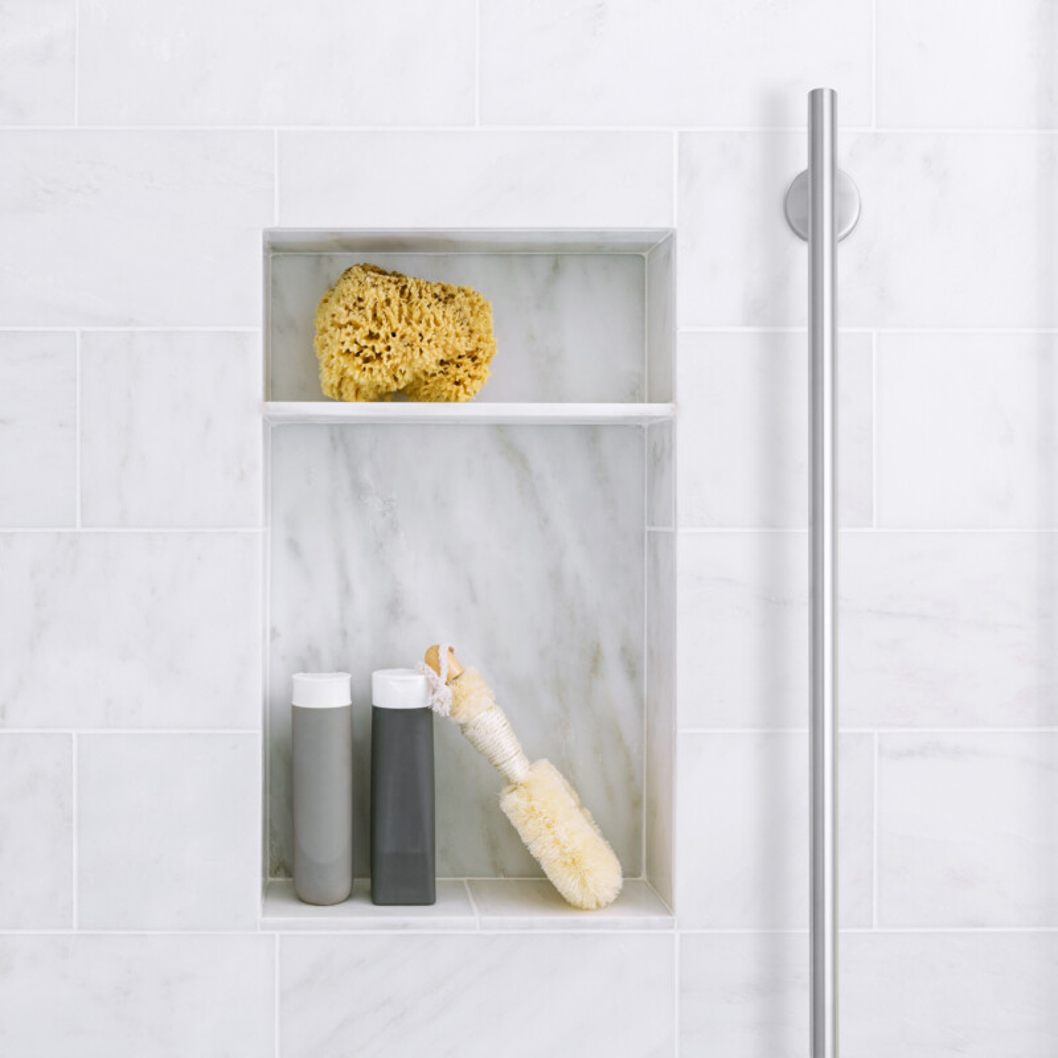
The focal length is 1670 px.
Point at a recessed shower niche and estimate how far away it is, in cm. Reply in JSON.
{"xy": [487, 553], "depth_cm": 136.6}
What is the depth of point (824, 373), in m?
1.199
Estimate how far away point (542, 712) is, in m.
1.368
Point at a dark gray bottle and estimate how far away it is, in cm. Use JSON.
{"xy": [401, 788], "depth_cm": 127.2}
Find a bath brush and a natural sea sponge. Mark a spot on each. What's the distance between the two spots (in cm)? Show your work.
Bath brush: at (529, 790), depth ≈ 128.6 cm
Natural sea sponge: at (402, 337), depth ≈ 124.9 cm
Difference in the image plane ≈ 35.7 cm
Depth difference = 128.6 − 124.9 = 3.7 cm
Straight-line distance = √(difference in the image plane² + depth difference²) = √(35.7² + 3.7²) = 35.9 cm
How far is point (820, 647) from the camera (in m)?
1.198
